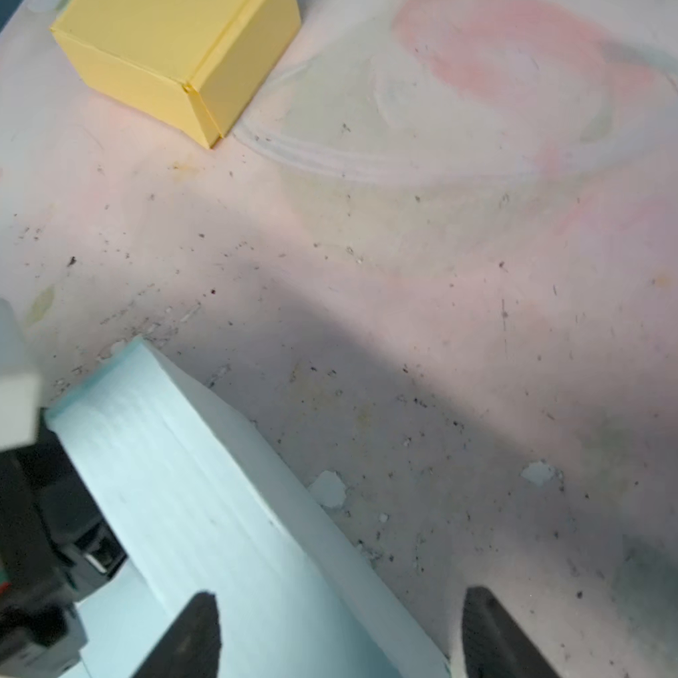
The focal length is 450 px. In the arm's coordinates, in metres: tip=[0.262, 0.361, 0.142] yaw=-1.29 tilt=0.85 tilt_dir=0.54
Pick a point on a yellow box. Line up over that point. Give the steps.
Yellow box: at (174, 31)
Spot straight below the gripper: (407, 568)
Error right in the picture ≈ -0.127 m
Error up in the picture ≈ 0.302 m
Picture right, in the arm's axes = (cos(yaw), sin(yaw)) = (cos(-1.29), sin(-1.29)) = (0.277, -0.961)
Picture up, in the arm's axes = (-sin(yaw), cos(yaw)) = (0.961, 0.277)
Move = error right · picture right + error up · picture up = -0.127 · (0.277, -0.961) + 0.302 · (0.961, 0.277) = (0.255, 0.206) m
New position = tip + move = (0.262, 0.361) + (0.255, 0.206) = (0.517, 0.567) m
Length of the move = √(0.255² + 0.206²) = 0.328 m
Lined up already (within 0.02 m)? 0.328 ≥ 0.02, so no
